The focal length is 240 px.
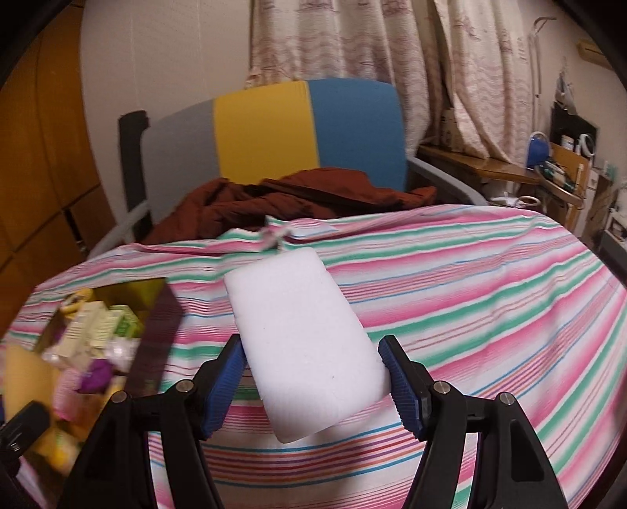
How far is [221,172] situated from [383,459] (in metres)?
0.964

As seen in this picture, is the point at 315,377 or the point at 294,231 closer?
the point at 315,377

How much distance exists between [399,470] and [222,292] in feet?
0.918

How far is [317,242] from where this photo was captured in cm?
37.2

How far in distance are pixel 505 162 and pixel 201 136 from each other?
1451mm

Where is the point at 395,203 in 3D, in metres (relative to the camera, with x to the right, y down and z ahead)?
(0.183, -0.156, 0.491)

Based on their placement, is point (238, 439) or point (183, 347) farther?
point (183, 347)

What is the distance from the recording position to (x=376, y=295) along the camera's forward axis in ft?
0.912

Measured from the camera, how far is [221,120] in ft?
2.454

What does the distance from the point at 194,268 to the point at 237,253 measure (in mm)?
75

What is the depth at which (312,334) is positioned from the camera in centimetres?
10.9

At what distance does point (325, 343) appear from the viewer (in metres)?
0.107

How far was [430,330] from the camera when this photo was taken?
0.228 m

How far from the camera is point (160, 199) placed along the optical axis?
85.0cm

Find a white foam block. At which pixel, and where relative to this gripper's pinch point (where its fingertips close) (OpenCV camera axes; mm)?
(304, 352), offset (-5, -1, -25)

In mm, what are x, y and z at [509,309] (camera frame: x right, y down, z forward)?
(252, 44, 230)

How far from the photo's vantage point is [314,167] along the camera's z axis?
2.803ft

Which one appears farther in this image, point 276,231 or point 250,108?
point 250,108
